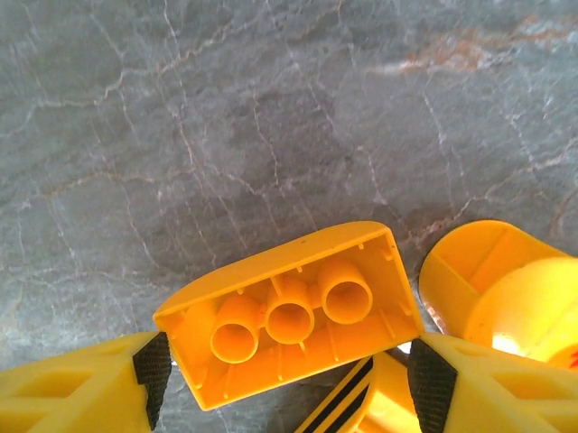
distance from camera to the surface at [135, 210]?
11 cm

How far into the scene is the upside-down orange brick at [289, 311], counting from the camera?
10 cm

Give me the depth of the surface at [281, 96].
10 cm

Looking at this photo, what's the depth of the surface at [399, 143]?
10 cm

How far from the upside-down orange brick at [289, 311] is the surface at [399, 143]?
6 cm

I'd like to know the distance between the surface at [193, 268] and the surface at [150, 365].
3 cm

